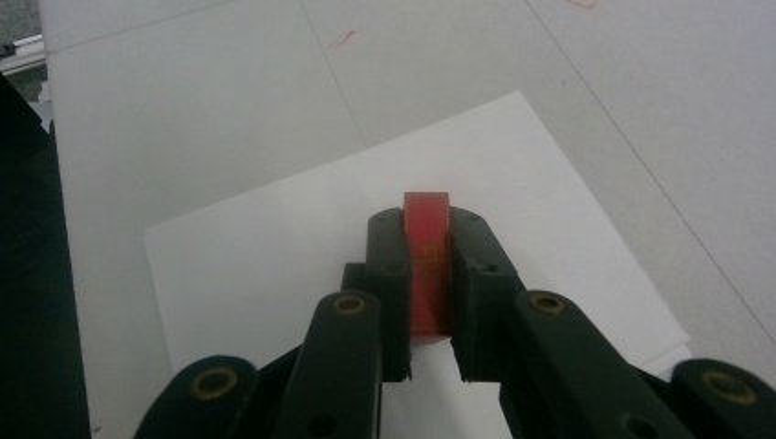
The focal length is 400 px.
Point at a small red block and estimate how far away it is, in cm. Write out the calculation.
Location: (427, 262)
Endpoints: (426, 192), (430, 336)
Apparent size = sqrt((430 - 426)^2 + (336 - 192)^2) = 144 px
Real size: about 3.4 cm
Depth = focal length * real size / apparent size = 400 * 3.4 / 144 = 9.4 cm
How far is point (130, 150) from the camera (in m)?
0.147
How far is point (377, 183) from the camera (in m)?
0.142
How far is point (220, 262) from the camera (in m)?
0.132
